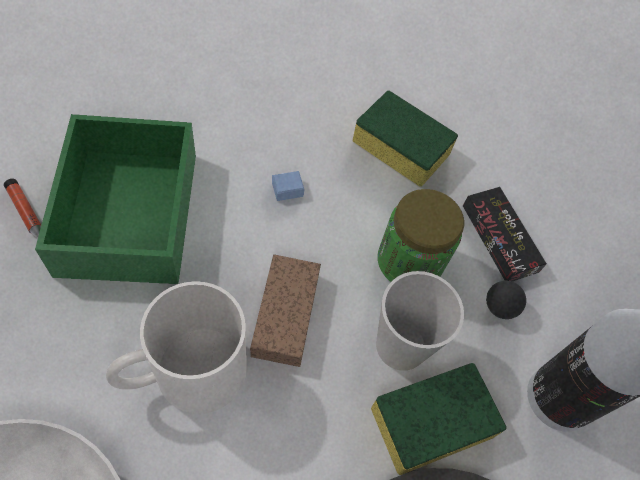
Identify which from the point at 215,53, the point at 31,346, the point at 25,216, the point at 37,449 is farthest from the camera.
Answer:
the point at 215,53

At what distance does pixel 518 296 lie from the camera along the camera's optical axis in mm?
639

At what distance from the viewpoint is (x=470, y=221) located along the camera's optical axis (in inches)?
28.54

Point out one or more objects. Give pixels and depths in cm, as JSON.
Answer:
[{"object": "jar", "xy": [421, 234], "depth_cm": 59.9}, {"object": "box", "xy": [285, 311], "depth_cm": 61.9}]

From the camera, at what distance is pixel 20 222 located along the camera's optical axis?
2.202ft

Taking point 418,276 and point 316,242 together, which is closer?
point 418,276

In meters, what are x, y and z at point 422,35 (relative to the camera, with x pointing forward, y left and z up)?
(0.868, -0.140, 0.278)

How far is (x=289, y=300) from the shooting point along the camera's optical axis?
2.051 ft

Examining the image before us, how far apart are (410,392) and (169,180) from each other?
0.348 metres

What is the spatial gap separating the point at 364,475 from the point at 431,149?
35.8 cm

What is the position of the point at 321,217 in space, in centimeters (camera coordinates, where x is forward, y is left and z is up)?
(70.9, -0.2, 2.5)

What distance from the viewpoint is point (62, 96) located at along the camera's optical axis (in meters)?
0.759

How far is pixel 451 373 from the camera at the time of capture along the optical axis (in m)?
0.596

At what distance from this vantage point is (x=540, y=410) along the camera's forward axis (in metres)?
0.609

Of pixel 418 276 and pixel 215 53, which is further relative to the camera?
pixel 215 53

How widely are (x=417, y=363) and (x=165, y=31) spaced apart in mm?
534

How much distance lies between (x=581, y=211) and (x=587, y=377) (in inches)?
11.07

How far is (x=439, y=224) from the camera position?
1.989 ft
